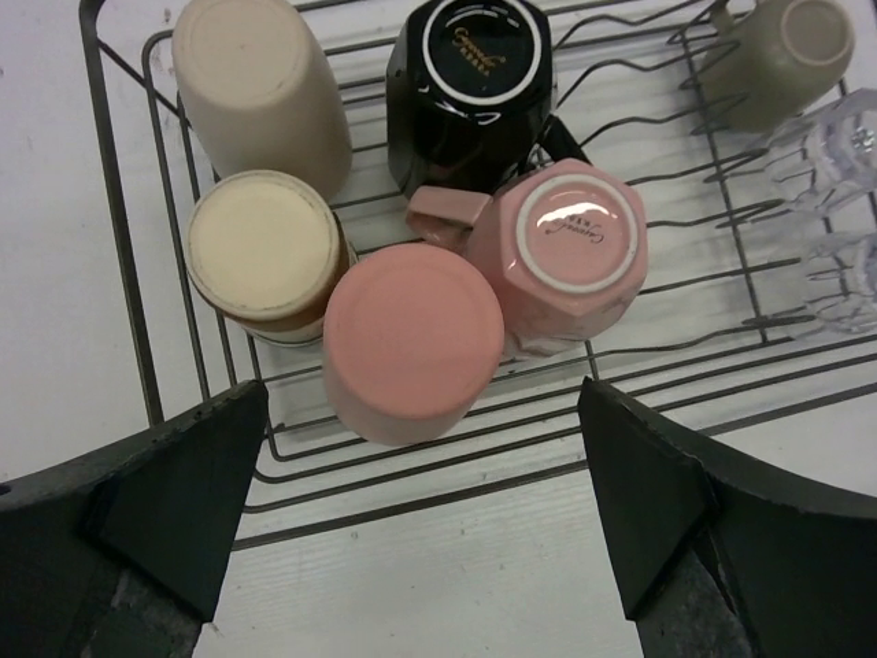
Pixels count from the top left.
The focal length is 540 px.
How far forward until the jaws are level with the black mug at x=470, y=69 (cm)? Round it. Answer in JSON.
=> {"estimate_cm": 14}
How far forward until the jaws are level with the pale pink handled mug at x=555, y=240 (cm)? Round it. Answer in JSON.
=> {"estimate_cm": 8}
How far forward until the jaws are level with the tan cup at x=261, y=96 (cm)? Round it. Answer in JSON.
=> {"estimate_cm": 13}
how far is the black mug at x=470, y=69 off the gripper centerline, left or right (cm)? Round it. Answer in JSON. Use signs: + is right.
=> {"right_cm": 2}
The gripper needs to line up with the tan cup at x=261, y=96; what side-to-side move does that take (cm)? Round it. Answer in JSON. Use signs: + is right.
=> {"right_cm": -6}
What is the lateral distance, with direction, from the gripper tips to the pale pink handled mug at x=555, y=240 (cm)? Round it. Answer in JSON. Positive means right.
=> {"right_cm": 5}
